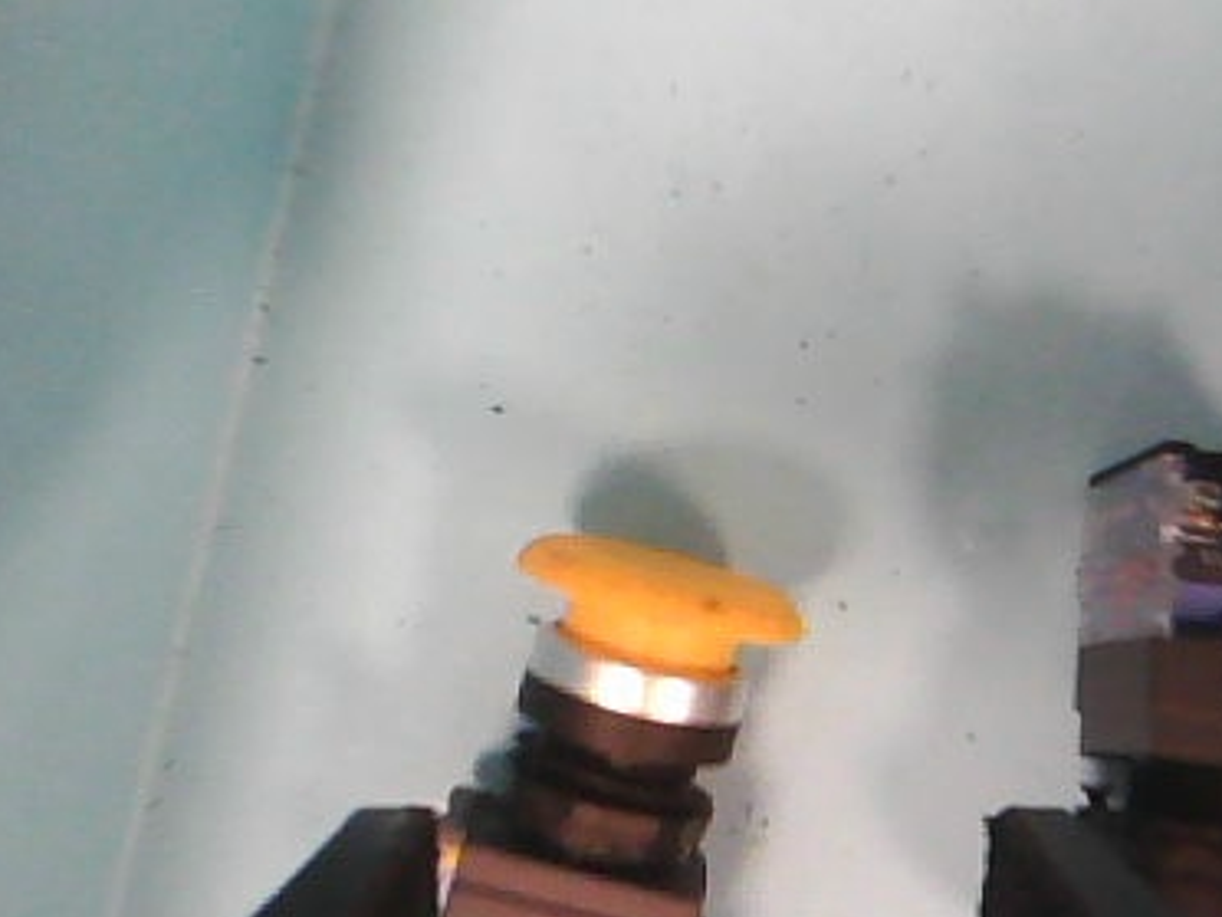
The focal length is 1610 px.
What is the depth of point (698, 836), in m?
0.212
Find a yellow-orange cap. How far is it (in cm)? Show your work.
Pixel: (661, 609)
Opposite edges: (519, 568), (775, 643)
Apparent size = √((775 − 519)² + (643 − 568)²) = 267 px
Actual size ≈ 3.4 cm
Depth = focal length × actual size ÷ apparent size = 1610 × 3.4 ÷ 267 = 20.5 cm
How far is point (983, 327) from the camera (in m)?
0.235
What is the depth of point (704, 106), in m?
0.233
